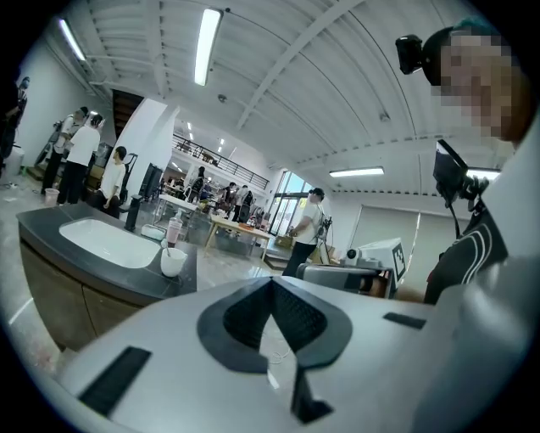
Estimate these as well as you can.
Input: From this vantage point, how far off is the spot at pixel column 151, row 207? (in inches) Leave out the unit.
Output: 94.6
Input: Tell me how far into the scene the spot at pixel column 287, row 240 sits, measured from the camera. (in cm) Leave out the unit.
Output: 457.1
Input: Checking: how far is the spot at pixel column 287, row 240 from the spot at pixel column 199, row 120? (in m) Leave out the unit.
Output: 4.387
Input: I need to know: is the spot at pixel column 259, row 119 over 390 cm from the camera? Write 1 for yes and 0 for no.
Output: 0
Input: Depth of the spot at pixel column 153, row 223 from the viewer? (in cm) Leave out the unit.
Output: 171.6
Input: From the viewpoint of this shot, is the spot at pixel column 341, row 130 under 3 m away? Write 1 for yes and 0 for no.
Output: 1
